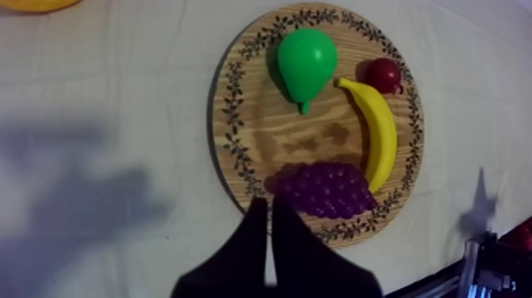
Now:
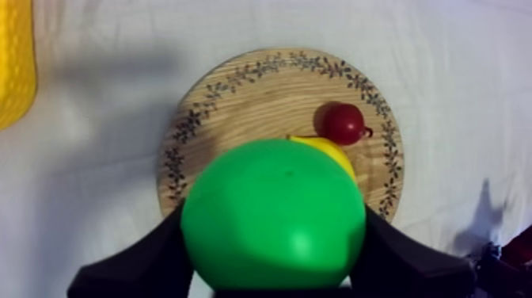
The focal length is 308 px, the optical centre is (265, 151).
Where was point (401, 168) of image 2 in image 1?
[422, 131]
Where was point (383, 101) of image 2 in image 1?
[407, 70]
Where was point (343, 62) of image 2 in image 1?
[379, 30]
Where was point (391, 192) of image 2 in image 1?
[415, 152]
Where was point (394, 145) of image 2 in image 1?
[416, 109]
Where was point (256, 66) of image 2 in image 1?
[316, 14]
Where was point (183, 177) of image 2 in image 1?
[240, 91]
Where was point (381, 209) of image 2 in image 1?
[407, 166]
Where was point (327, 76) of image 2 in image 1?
[367, 38]
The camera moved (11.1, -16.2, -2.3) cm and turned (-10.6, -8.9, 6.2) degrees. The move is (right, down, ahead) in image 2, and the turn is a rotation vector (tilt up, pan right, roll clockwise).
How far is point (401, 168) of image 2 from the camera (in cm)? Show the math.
In image 1: (422, 131)
Lens distortion: too large to triangulate
Depth by eye ≈ 40.8 cm
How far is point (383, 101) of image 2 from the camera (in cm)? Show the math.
In image 1: (407, 70)
Lens distortion: too large to triangulate
Depth by eye ≈ 39.0 cm
